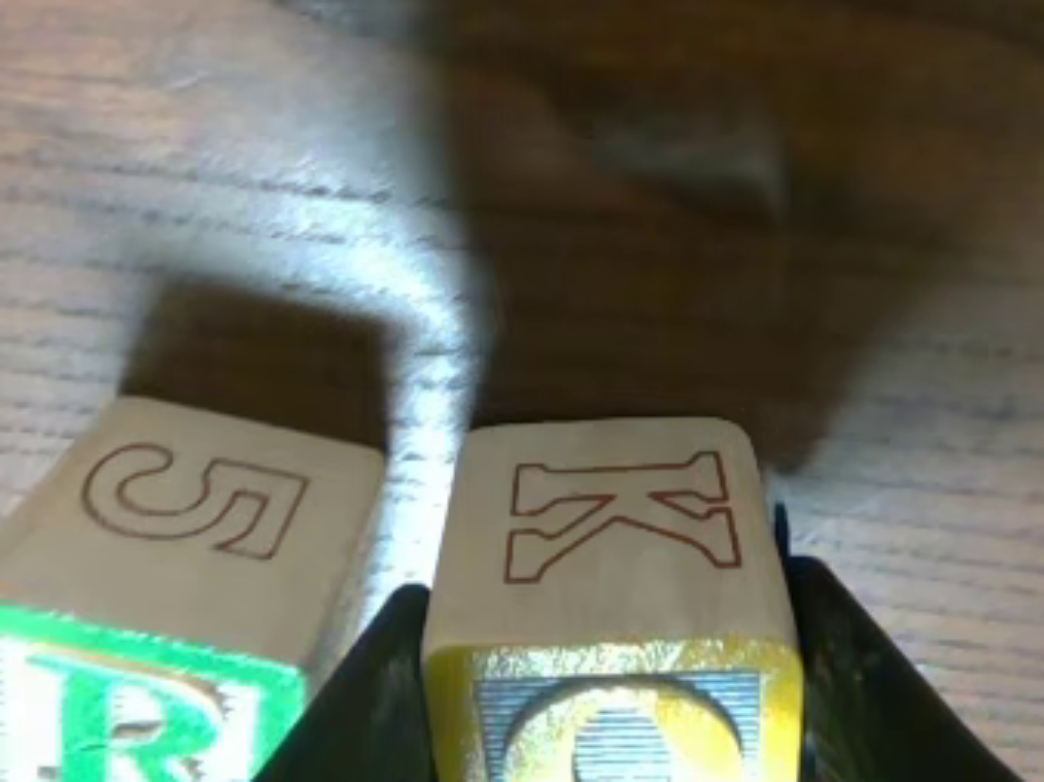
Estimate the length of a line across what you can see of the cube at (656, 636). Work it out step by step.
Actual size ~ 2.9 cm
Edges: (424, 636), (795, 636)
Size in the image = 795 - 424 = 371 px
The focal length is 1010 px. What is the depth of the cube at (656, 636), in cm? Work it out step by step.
Depth = focal length * actual size / size in the image = 1010 * 2.9 / 371 = 7.9 cm
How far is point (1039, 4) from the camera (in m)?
0.084
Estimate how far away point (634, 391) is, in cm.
10.2
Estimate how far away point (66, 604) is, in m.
0.084
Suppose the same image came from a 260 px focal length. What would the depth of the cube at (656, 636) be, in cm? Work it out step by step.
Depth = focal length * actual size / size in the image = 260 * 2.9 / 371 = 2.0 cm
